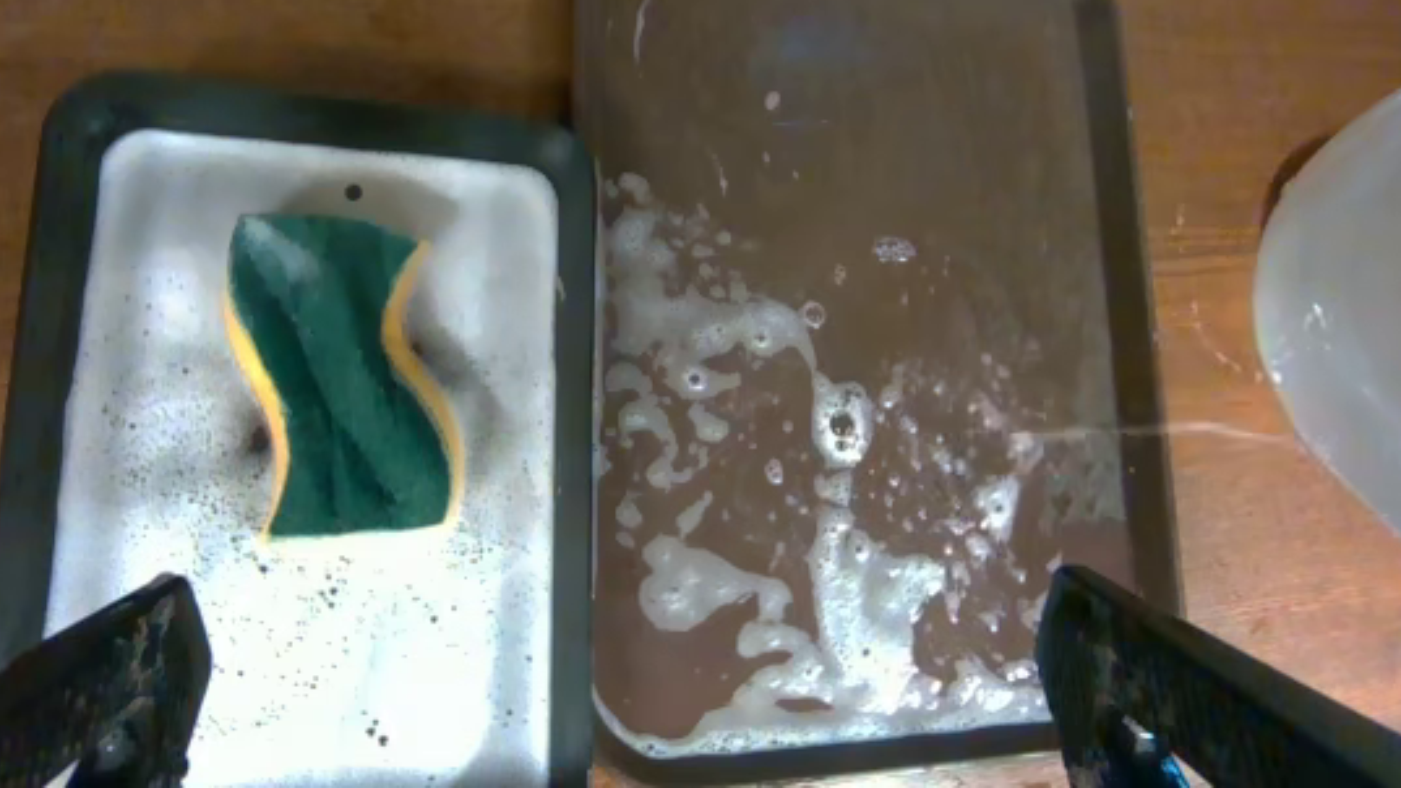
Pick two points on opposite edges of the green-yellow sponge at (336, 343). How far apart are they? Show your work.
True size ≈ 11.1 cm
Edge pixels: (314, 218), (370, 529)
Size in pixels = √((370 − 314)² + (529 − 218)²) = 316 px
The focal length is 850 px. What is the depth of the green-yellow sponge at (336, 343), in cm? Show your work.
Depth = focal length × true size ÷ size in pixels = 850 × 11.1 ÷ 316 = 29.9 cm
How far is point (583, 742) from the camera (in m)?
0.32
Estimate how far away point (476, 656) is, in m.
0.32
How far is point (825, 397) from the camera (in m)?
0.38
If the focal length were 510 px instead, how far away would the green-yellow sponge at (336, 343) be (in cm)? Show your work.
Depth = focal length × true size ÷ size in pixels = 510 × 11.1 ÷ 316 = 17.9 cm
